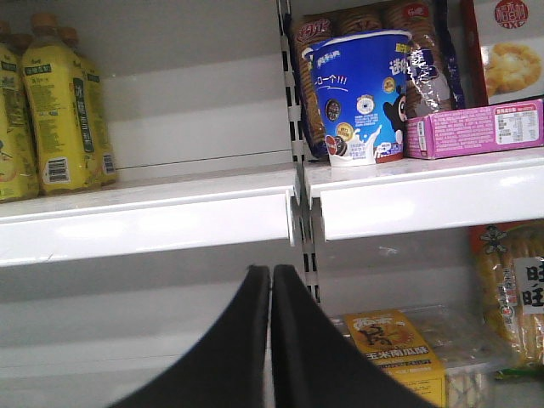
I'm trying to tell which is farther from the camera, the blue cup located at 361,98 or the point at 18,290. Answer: the point at 18,290
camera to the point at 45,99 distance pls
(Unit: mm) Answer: 500 mm
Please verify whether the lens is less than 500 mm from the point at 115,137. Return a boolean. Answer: false
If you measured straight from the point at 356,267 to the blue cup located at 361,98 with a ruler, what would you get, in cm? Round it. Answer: 33 cm
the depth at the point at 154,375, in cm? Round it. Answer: 65 cm
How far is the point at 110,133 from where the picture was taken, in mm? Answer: 628 mm
